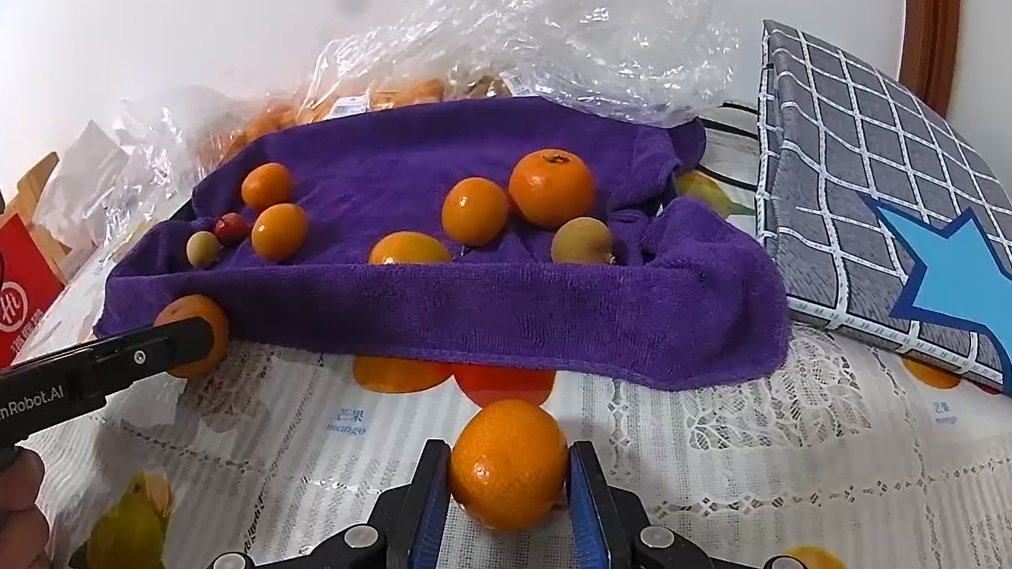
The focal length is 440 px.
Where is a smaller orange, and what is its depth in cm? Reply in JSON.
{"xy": [474, 213], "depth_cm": 19.7}
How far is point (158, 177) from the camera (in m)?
0.323
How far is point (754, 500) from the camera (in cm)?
11.6
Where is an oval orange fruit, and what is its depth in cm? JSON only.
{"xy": [279, 229], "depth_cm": 21.3}
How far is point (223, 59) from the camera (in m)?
0.415
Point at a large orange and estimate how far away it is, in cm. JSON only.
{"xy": [509, 456], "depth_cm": 10.6}
